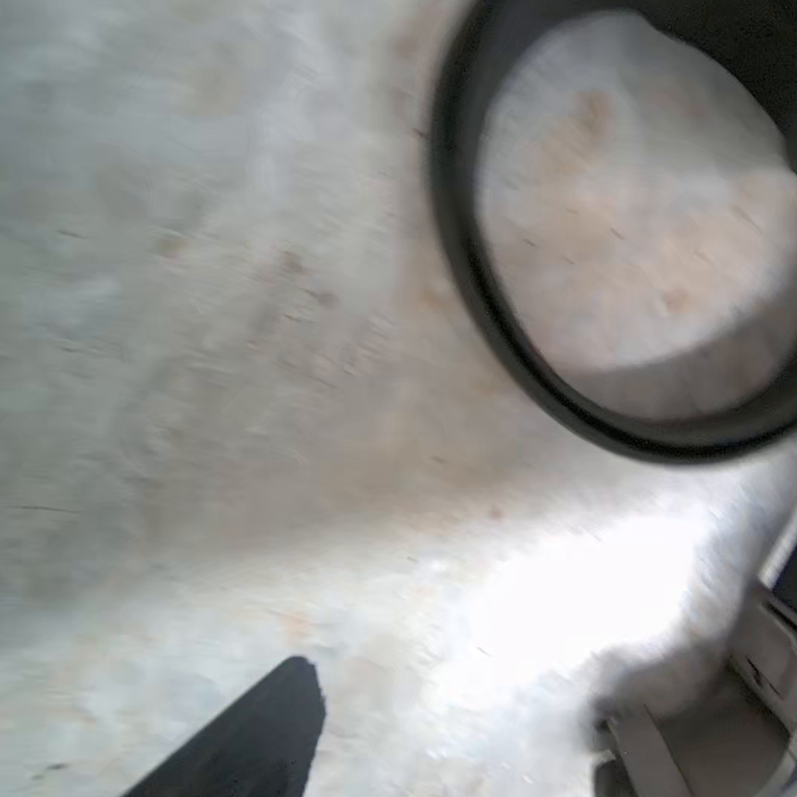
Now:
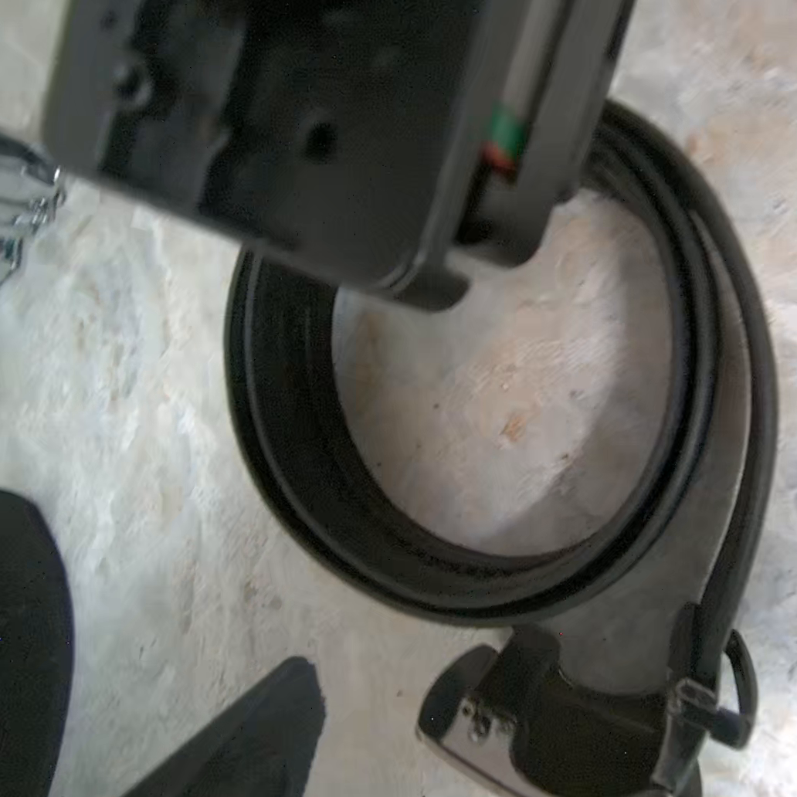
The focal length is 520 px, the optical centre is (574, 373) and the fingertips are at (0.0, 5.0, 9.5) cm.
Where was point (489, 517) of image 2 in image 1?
[611, 358]
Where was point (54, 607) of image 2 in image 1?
out of view
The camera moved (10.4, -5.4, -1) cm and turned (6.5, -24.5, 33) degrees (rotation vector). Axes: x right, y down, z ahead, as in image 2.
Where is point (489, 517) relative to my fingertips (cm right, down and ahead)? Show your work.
In image 1: (611, 358)
Lens distortion: small
With the camera's turn undone = (611, 358) rotated by (-6.5, 24.5, -33) degrees = (844, 328)
Disparity in x = 844 - 489 = 355 px
Pixels from centre = 844 - 574 = 270 px
Depth = (focal length · move right - pixels from centre · move ahead) / disparity = (520 · 10.4 - 270 · (-1)) / 355 = (5408 - (-270)) / 355 = 5678 / 355 = 16.0 cm
Right of the camera ≈ -2.6 cm
Down from the camera ≈ 4.2 cm
From the fingertips = (right, down, depth) - fingertips = (-2.6, 4.2, 16.0) - (0.0, 5.0, 9.5) = (-2.6, -0.8, 6.5) cm
Between the fingers? no
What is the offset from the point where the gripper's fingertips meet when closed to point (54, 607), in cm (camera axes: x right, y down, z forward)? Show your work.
In image 1: out of view, so can't triangulate
Depth by eye ≈ 20.9 cm
Right of the camera ≈ -21.0 cm
Down from the camera ≈ 8.8 cm
From the fingertips = (right, down, depth) - fingertips = (-21.0, 8.8, 20.9) - (0.0, 5.0, 9.5) = (-21.0, 3.8, 11.4) cm
Between the fingers? no
